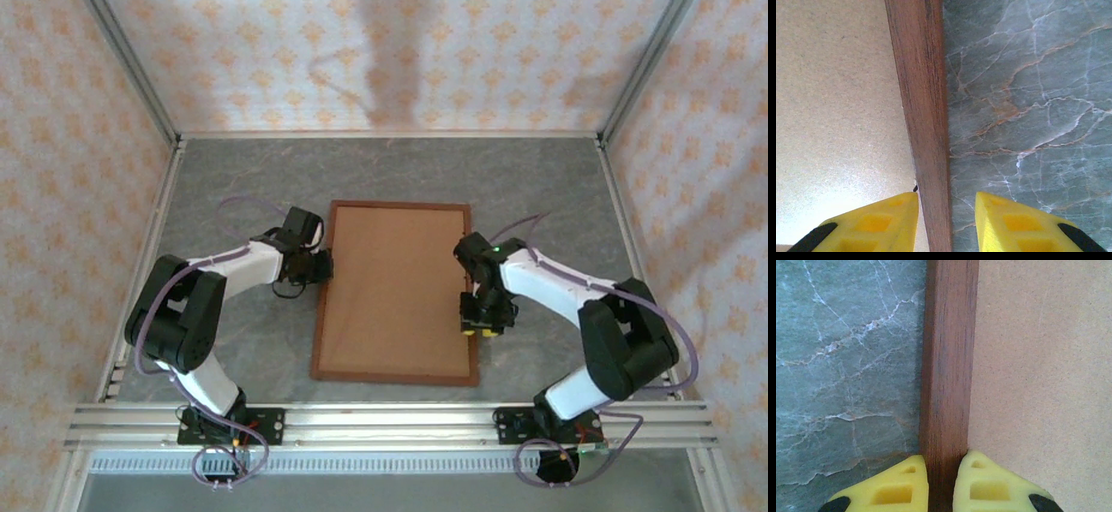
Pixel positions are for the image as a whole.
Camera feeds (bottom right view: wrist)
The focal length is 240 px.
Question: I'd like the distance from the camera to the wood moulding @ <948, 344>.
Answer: 8.2 cm

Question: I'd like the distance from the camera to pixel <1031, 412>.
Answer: 11.2 cm

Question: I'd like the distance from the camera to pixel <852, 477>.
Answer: 9.2 cm

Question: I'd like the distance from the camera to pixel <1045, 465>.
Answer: 11.8 cm

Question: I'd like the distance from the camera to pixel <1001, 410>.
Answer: 10.7 cm

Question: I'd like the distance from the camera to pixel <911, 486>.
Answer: 7.0 cm

